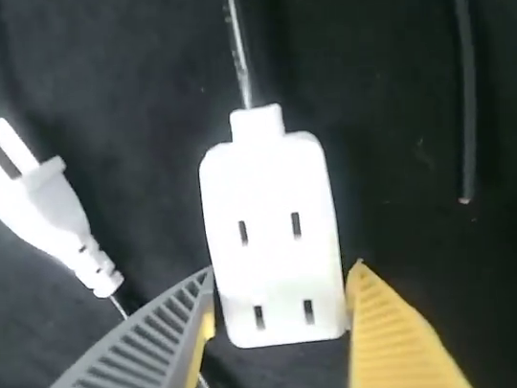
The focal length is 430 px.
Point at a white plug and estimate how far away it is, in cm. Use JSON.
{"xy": [37, 204], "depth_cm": 10.8}
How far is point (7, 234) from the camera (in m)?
0.127
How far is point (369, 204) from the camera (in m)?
0.113
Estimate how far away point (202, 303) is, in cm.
10.4
